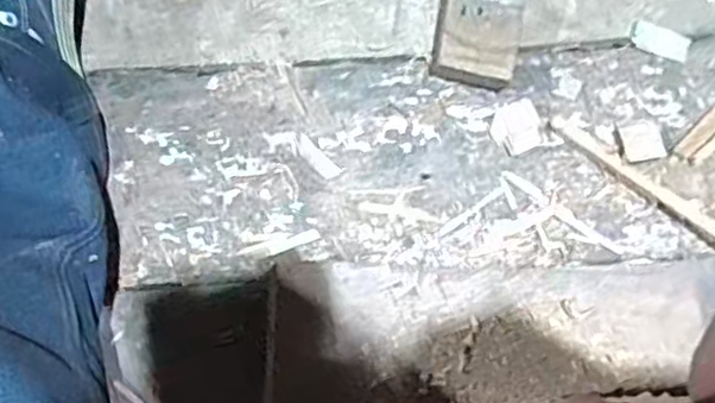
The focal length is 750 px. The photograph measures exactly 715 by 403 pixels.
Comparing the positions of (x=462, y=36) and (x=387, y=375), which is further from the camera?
(x=462, y=36)

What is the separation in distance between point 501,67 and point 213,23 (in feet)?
0.778

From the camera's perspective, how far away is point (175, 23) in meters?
0.618

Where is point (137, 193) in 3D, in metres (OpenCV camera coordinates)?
(-0.171, -0.006, 0.575)

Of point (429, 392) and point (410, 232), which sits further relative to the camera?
point (410, 232)

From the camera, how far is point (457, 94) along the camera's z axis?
604 mm

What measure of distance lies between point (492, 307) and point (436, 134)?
0.157 metres

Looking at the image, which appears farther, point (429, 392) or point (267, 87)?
point (267, 87)

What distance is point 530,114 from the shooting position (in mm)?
586

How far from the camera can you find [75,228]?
430 mm

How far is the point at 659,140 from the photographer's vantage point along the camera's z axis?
0.588 metres

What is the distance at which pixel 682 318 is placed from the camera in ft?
1.647

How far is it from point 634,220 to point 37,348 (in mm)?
430

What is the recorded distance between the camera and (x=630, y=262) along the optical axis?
22.24 inches

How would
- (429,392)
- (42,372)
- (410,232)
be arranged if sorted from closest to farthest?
1. (42,372)
2. (429,392)
3. (410,232)

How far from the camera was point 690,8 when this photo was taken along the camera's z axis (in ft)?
2.037

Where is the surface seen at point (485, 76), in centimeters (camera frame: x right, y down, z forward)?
(9.6, -9.5, 57.7)

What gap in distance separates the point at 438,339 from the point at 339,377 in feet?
0.228

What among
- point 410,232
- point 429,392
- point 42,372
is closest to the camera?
point 42,372

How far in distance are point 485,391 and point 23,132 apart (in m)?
0.325

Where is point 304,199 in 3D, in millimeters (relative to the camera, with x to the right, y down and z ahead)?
(-41, -2, 579)

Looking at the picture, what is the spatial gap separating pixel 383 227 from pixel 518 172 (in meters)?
0.112

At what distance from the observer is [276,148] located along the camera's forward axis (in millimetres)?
589
